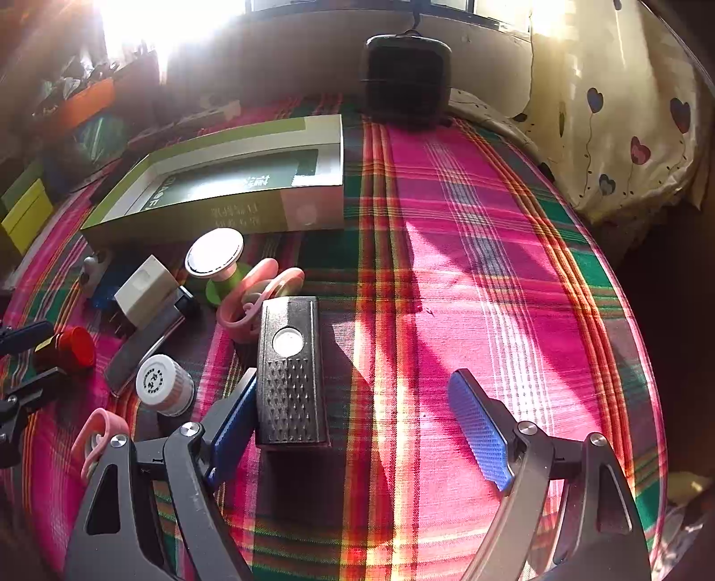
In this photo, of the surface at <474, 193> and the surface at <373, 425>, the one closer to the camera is the surface at <373, 425>.
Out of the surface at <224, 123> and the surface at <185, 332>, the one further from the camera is the surface at <224, 123>.
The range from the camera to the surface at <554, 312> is 14 centimeters.
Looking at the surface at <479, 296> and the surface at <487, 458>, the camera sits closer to the surface at <487, 458>.
